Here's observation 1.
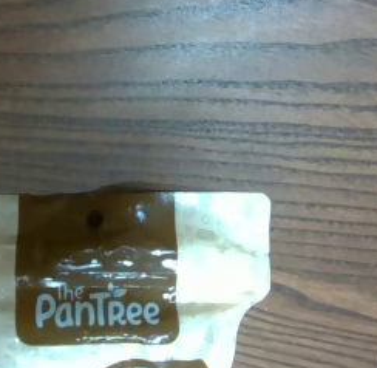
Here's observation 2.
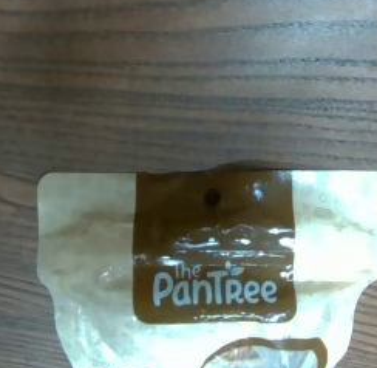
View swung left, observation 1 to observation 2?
yes
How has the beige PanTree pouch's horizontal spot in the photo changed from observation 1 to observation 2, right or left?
right
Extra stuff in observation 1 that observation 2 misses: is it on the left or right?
right
